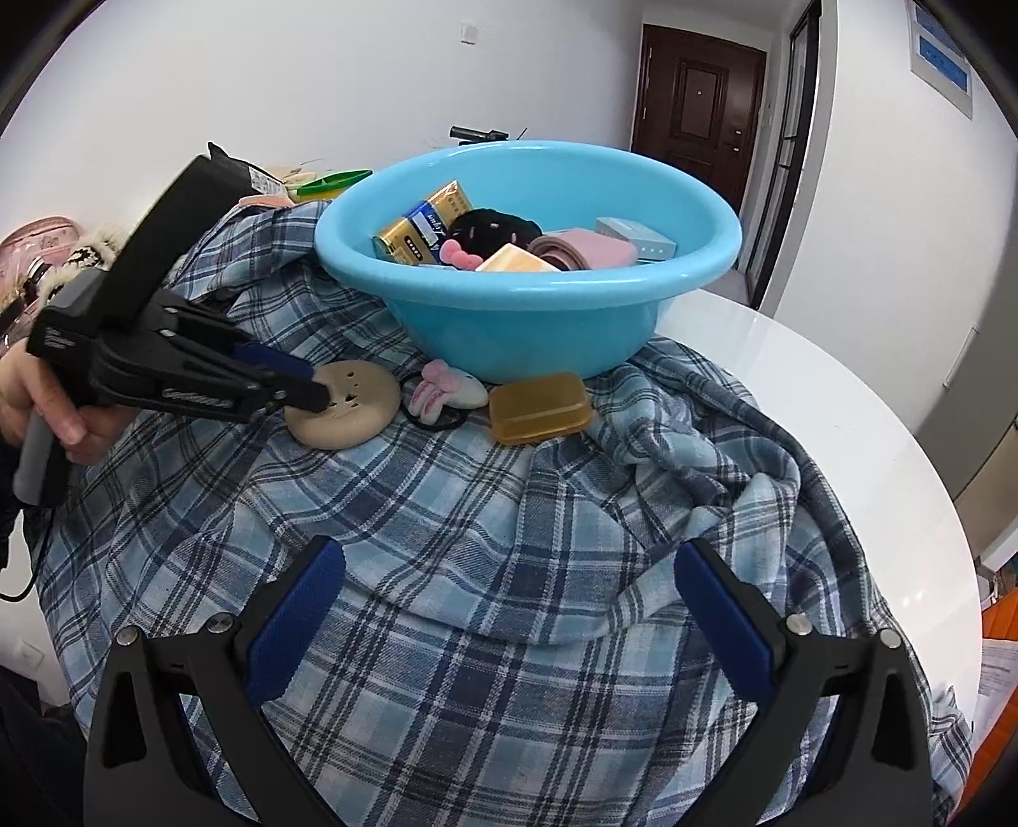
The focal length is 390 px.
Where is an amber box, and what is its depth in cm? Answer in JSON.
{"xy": [541, 407], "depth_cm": 22.6}
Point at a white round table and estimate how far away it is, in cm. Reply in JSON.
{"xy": [827, 394], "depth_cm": 30.3}
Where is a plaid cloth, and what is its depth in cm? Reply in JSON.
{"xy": [509, 483], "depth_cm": 21.5}
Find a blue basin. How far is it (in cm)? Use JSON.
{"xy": [528, 299], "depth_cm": 15.5}
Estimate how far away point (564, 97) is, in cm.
158.6
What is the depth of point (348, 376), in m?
0.26
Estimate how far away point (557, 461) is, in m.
0.22
